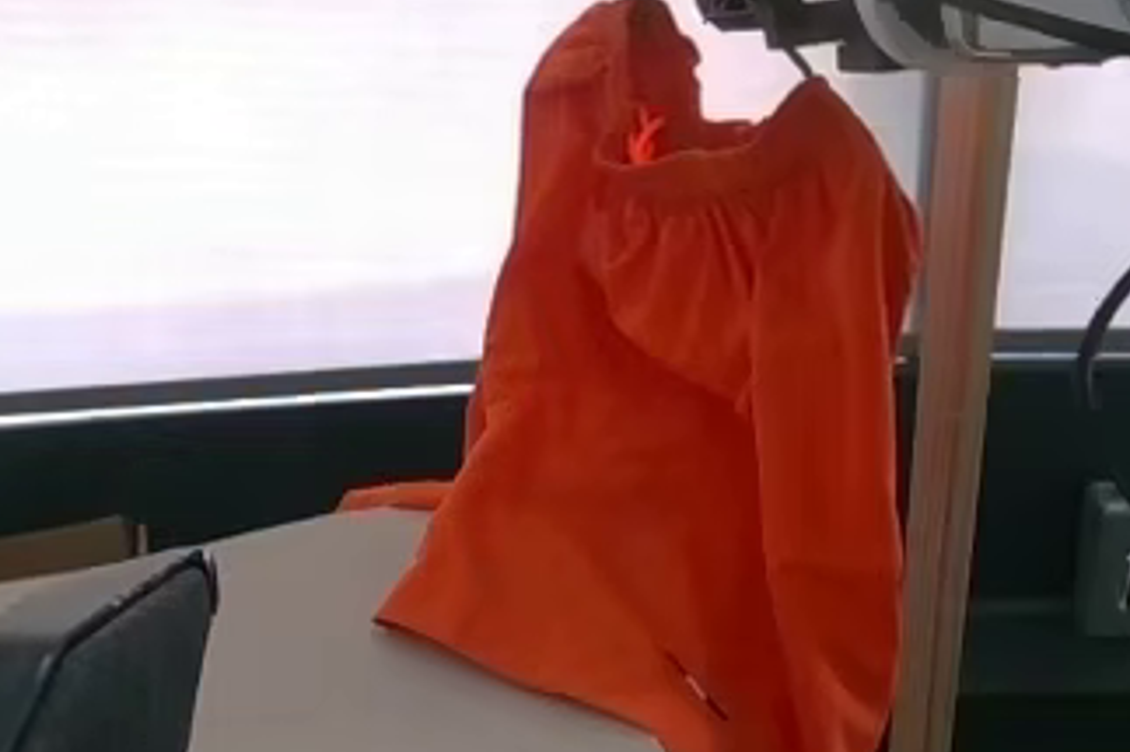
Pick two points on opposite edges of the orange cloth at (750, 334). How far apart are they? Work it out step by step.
Real span ≈ 24.8 cm
Opposite edges: (587, 706), (848, 114)
Span in pixels = √((848 − 587)² + (706 − 114)²) = 647 px
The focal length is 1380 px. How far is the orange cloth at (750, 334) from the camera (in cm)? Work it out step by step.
Distance from the camera = focal length × real span ÷ span in pixels = 1380 × 24.8 ÷ 647 = 52.9 cm
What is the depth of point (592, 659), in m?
0.555
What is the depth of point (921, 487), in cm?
73.5
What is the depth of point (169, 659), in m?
0.099
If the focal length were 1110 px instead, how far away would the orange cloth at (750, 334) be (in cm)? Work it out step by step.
Distance from the camera = focal length × real span ÷ span in pixels = 1110 × 24.8 ÷ 647 = 42.5 cm
